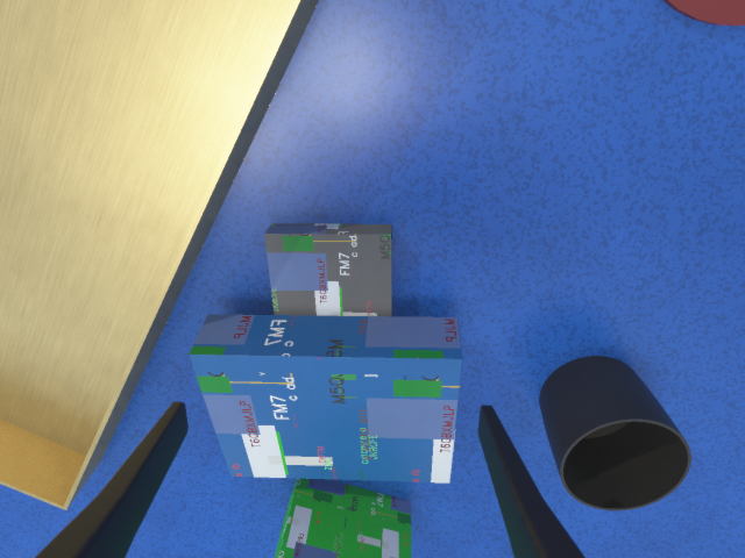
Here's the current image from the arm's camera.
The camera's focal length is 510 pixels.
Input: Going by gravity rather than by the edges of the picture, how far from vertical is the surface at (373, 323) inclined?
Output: 10°
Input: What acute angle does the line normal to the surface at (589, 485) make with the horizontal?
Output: 1°
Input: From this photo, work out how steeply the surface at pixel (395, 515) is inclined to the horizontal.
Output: 90°
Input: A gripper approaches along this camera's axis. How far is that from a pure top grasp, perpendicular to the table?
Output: 27°
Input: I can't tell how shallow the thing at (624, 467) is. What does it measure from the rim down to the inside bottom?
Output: 4.7 cm
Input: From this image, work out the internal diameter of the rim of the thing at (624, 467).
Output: 5.6 cm
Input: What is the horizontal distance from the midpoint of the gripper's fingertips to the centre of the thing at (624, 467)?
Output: 15.0 cm
